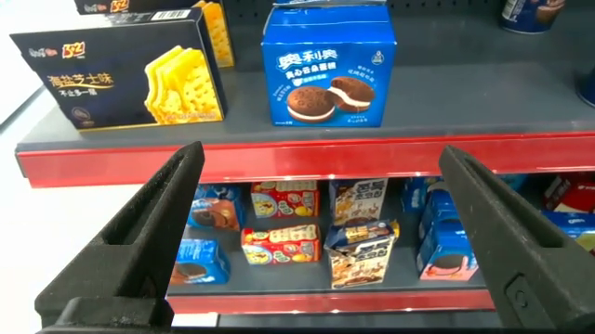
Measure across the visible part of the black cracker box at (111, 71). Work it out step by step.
Actual size ≈ 16.3 cm
Edges: (39, 77), (215, 64)
Size in pixels = √((215 - 39)² + (77 - 64)²) = 176 px
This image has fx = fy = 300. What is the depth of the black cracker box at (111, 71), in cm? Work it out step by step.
Depth = focal length · actual size / size in pixels = 300 · 16.3 / 176 = 27.8 cm
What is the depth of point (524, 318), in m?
0.077
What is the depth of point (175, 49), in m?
0.266
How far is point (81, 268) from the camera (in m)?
0.070
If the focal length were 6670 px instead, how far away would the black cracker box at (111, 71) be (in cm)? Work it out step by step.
Depth = focal length · actual size / size in pixels = 6670 · 16.3 / 176 = 617.7 cm
